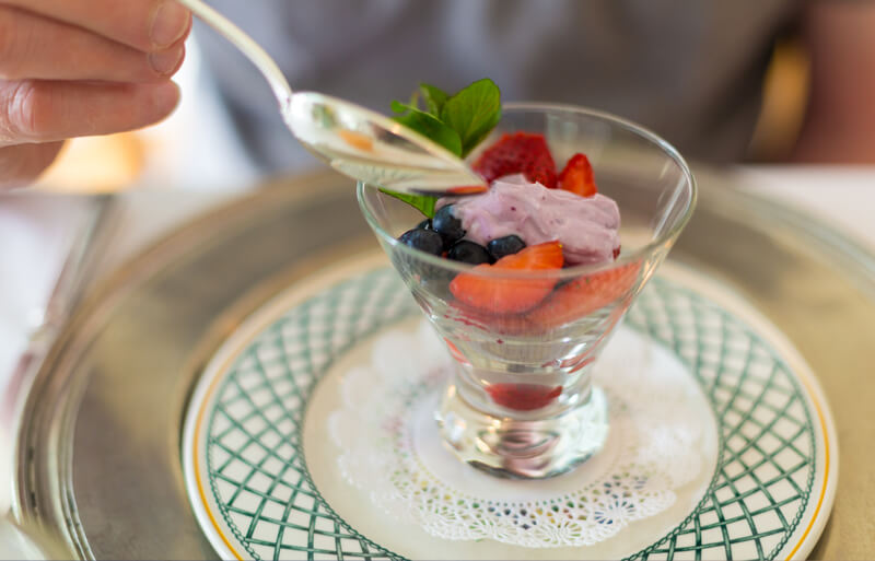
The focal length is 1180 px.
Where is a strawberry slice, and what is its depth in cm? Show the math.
Pixel: (510, 285)
Edge pixels: (457, 300), (563, 260)
Apparent size = √((563 − 457)² + (300 − 260)²) = 113 px
True size ≈ 3.1 cm
Distance from the camera = focal length × true size ÷ apparent size = 1180 × 3.1 ÷ 113 = 32.4 cm
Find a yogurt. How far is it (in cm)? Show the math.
Pixel: (541, 218)
Edge pixels: (441, 200), (618, 233)
Apparent size = √((618 − 441)² + (233 − 200)²) = 180 px
True size ≈ 5.2 cm
Distance from the camera = focal length × true size ÷ apparent size = 1180 × 5.2 ÷ 180 = 34.1 cm
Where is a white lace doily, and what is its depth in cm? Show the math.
Pixel: (503, 504)
Edge pixels: (336, 442), (700, 452)
Apparent size = √((700 − 336)² + (452 − 442)²) = 364 px
True size ≈ 11.3 cm
Distance from the camera = focal length × true size ÷ apparent size = 1180 × 11.3 ÷ 364 = 36.6 cm
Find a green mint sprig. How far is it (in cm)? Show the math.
Pixel: (448, 124)
Edge pixels: (394, 196), (485, 78)
Apparent size = √((485 − 394)² + (196 − 78)²) = 149 px
True size ≈ 4.6 cm
Distance from the camera = focal length × true size ÷ apparent size = 1180 × 4.6 ÷ 149 = 36.4 cm
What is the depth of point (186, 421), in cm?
37.9
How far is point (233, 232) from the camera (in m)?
0.474
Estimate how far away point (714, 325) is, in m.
0.419
